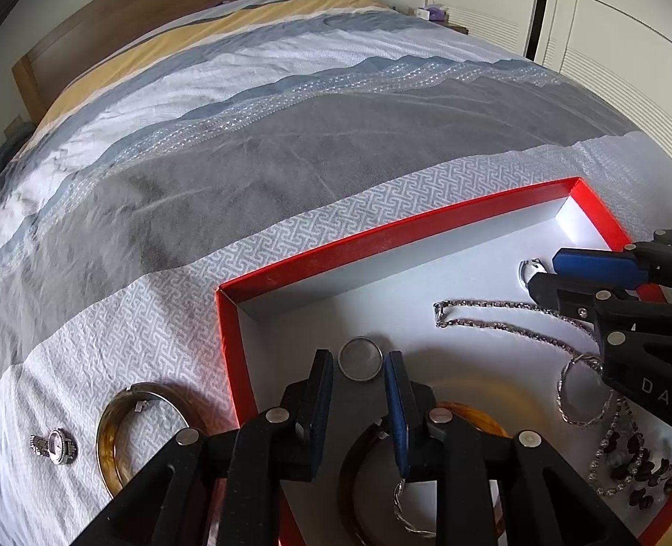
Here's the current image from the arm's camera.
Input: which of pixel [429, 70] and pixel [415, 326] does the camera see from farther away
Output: Pixel [429, 70].
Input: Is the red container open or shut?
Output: It is open.
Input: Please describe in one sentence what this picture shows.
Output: Black robotic grippers reach into an open red-edged box with a white interior that holds several pieces of jewellery, while a bangle and a silver-coloured item lie beside it on a bed with grey, white and yellow bedding.
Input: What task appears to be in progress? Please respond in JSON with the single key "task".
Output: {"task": "handling or sorting jewellery"}
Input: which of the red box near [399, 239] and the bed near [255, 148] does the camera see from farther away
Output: The bed.
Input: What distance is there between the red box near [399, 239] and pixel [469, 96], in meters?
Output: About 0.255 m.
